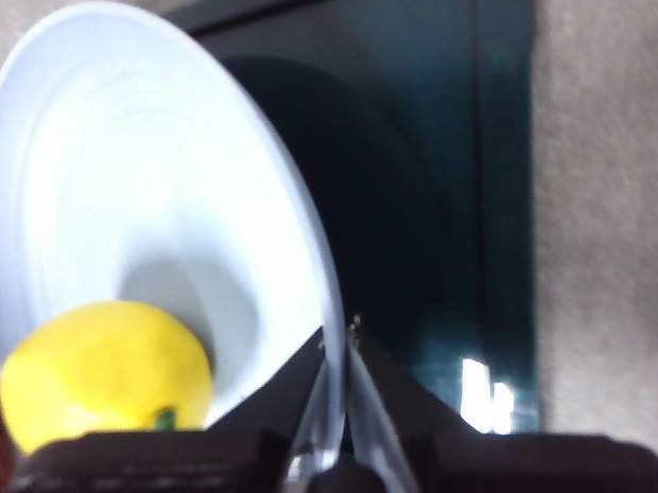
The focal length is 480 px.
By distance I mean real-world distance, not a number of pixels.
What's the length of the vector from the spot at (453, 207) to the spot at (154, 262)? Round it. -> roughly 12 cm
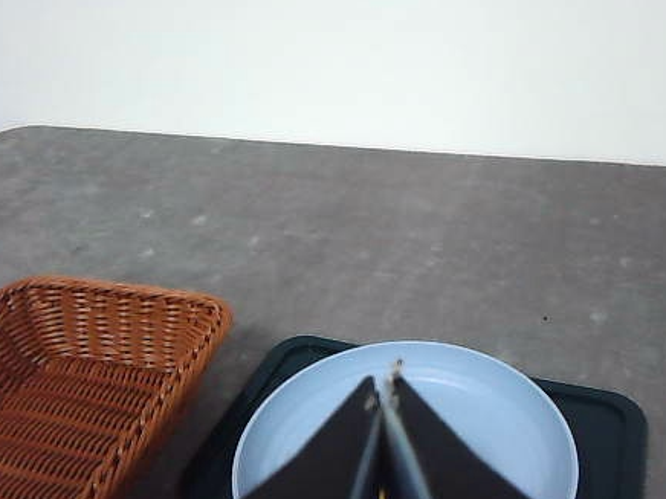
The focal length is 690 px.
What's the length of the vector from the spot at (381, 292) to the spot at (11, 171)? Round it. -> roughly 56 cm
